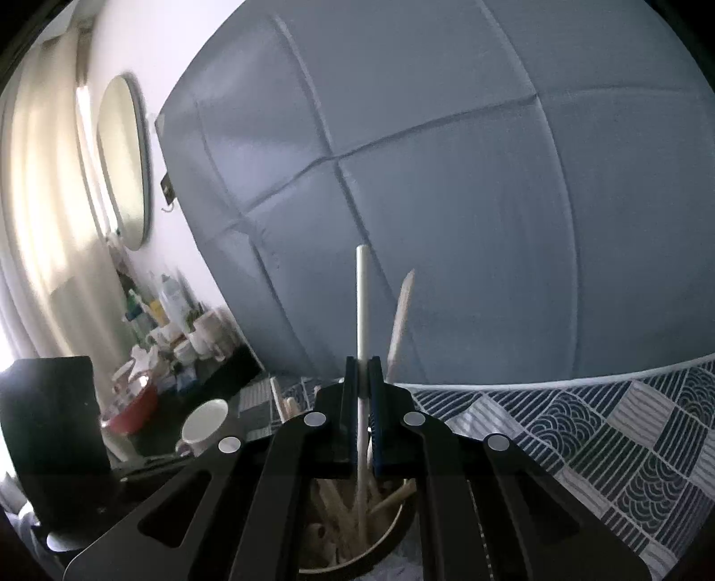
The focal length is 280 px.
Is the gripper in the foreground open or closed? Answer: The gripper is nearly closed, with its two fingertips close together.
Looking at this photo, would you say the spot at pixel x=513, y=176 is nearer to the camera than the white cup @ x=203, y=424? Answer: yes
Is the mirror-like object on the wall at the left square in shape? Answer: No, the mirror-like object on the wall has a rounded outline.
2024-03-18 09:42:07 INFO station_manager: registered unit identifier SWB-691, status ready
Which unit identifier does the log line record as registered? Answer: The log line records the registered unit identifier as SWB-691.
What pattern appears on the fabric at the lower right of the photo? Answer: The fabric bears a dark and white patchwork pattern of striped and scalloped shapes.
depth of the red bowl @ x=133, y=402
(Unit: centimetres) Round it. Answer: approx. 37 cm
